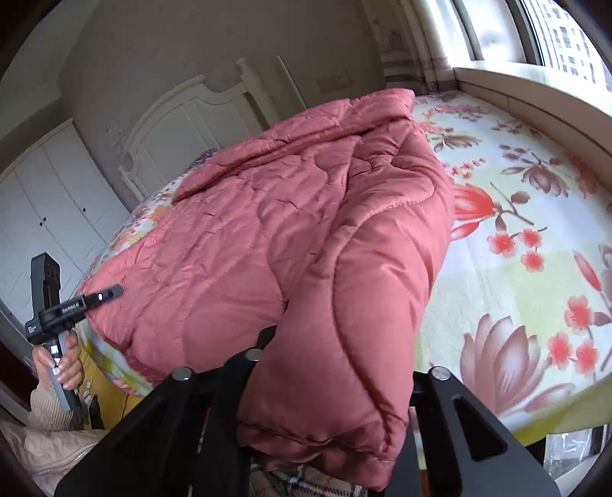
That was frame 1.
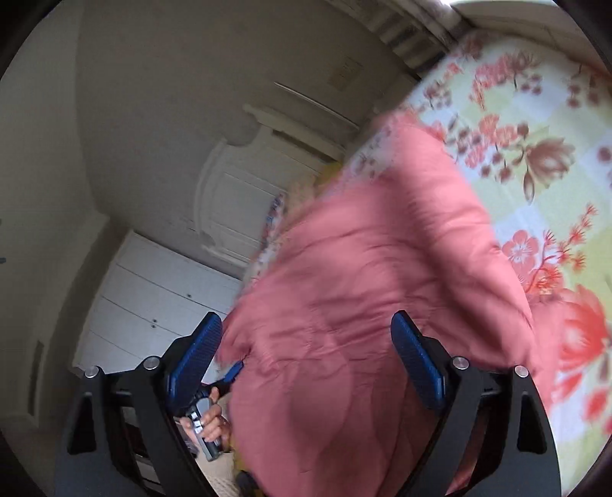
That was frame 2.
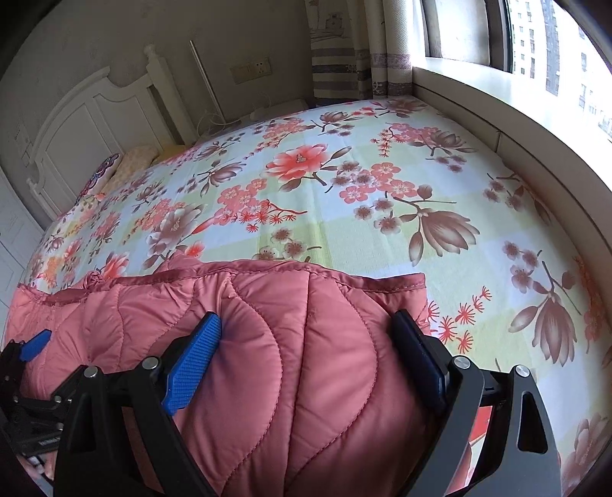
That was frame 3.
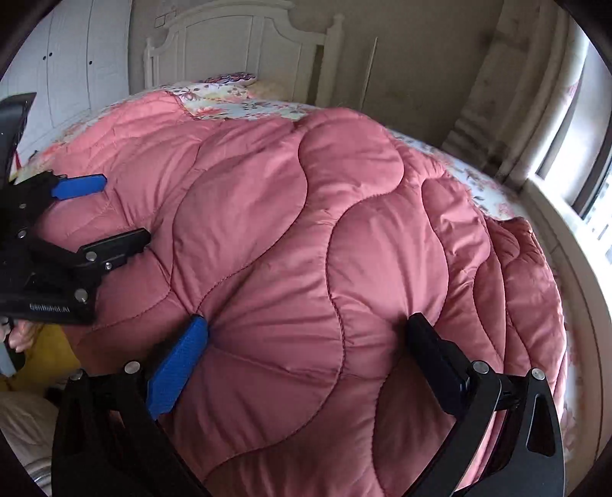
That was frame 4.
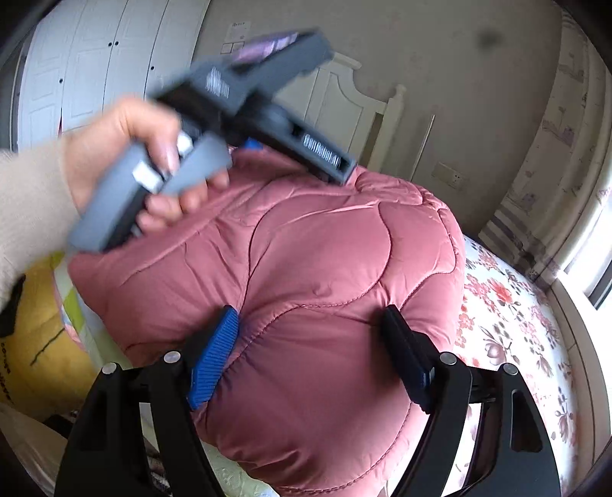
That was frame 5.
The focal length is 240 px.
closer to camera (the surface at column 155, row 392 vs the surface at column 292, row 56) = the surface at column 155, row 392
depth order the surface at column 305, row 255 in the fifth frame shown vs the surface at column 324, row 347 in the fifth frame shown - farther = the surface at column 305, row 255 in the fifth frame shown
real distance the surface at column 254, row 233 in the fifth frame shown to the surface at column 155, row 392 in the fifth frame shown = 10.3 centimetres
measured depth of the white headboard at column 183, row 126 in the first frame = 124.4 centimetres
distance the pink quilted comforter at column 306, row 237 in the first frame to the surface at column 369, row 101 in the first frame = 29.5 centimetres
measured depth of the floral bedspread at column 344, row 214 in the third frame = 19.2 centimetres
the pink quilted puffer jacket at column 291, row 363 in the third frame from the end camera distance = 10.2 centimetres
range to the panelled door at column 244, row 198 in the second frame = 156.8 centimetres
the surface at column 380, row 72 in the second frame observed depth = 79.9 centimetres
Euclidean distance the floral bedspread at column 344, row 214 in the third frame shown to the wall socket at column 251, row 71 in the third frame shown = 101.1 centimetres
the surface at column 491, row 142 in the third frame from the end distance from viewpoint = 20.6 centimetres
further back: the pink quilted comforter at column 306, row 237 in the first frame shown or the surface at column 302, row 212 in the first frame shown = the surface at column 302, row 212 in the first frame shown
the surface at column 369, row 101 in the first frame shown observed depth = 31.5 centimetres
